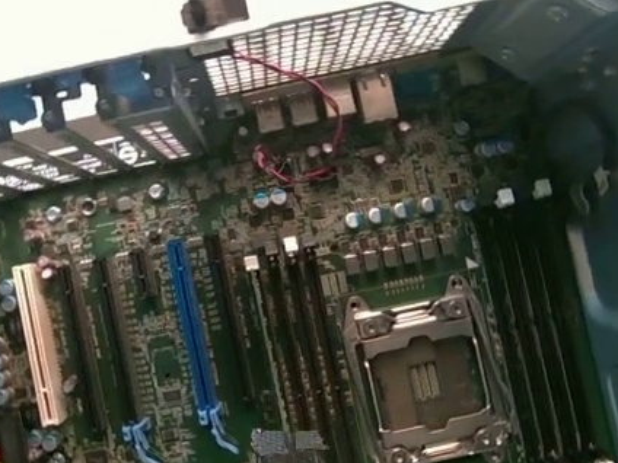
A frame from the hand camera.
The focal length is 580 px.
[request] Say how far pixel 194,309 is from pixel 333,51. (Unit: mm)
[reply] ~148mm
[request] Say how far pixel 156,389 is from pixel 362,420. (Unit: mm)
[reply] ~113mm
[request] Say how far pixel 111,188 is from pixel 509,16. (Unit: mm)
[reply] ~214mm
[request] Say which is nearer to the lens: pixel 194,309 or pixel 509,16.
[reply] I'd say pixel 509,16.
[request] Is the distance from the camera to pixel 333,51 greater than the distance to pixel 362,420? Return a boolean.
[reply] false
[request] If I'm looking through this camera, how far away is pixel 185,430 (mm)?
[reply] Maybe 309mm.
